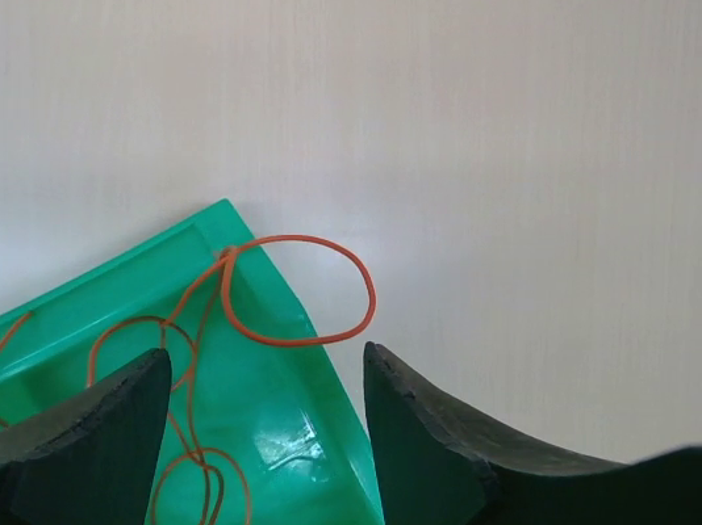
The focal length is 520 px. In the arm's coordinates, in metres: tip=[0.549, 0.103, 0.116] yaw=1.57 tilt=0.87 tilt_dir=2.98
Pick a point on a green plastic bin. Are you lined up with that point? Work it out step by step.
Green plastic bin: at (274, 406)
Spot straight below the gripper: (239, 333)
Error right in the image ≈ 0.015 m
Error up in the image ≈ -0.034 m
Image right, in the arm's axes = (cos(yaw), sin(yaw)) = (cos(1.57), sin(1.57)) = (0.001, 1.000)
Image up, in the arm's axes = (-sin(yaw), cos(yaw)) = (-1.000, 0.001)
Move = error right × image right + error up × image up = 0.015 × (0.001, 1.000) + (-0.034) × (-1.000, 0.001) = (0.034, 0.015) m
Goal = tip + move = (0.549, 0.103) + (0.034, 0.015) = (0.583, 0.118) m
Distance to move = √(0.034² + 0.015²) = 0.037 m
Lined up (within 0.02 m)? 0.037 ≥ 0.02, so no
